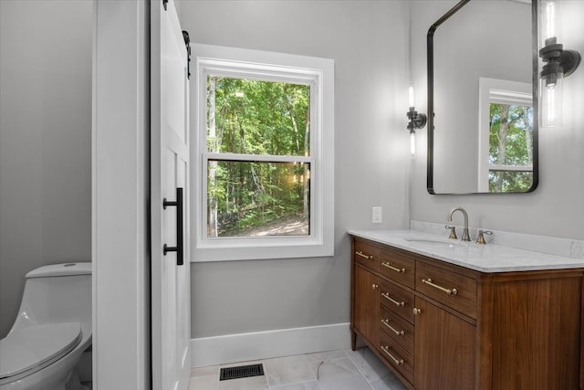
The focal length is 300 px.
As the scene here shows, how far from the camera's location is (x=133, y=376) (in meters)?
0.99

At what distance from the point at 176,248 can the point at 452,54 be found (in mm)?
2051

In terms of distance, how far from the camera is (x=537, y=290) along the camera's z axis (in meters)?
1.10

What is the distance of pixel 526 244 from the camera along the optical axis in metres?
1.44

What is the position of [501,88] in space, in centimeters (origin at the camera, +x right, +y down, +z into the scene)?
(114, -58, 162)

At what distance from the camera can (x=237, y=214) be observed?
2191 mm

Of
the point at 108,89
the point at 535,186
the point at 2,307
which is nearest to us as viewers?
the point at 108,89

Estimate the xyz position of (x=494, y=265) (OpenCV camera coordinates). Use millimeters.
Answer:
(731, 254, 1076)

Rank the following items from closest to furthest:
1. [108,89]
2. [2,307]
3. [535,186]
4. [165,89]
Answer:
1. [108,89]
2. [165,89]
3. [535,186]
4. [2,307]

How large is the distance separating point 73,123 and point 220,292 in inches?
55.5

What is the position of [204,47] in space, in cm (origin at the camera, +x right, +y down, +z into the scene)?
(-59, -99, 200)

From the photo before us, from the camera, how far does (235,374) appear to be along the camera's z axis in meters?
1.93

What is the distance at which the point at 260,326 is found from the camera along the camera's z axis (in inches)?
83.7

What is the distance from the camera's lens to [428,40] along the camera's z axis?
84.8 inches

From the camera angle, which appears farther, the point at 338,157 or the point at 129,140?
the point at 338,157

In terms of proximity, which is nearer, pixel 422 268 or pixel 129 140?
pixel 129 140

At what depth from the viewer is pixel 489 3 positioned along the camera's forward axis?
1689mm

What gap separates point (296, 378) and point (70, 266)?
153 centimetres

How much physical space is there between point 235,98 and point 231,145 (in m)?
0.35

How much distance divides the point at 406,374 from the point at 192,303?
1369 millimetres

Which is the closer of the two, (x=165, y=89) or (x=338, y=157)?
(x=165, y=89)

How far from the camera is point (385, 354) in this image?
1747 millimetres

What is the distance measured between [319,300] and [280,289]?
0.32 metres
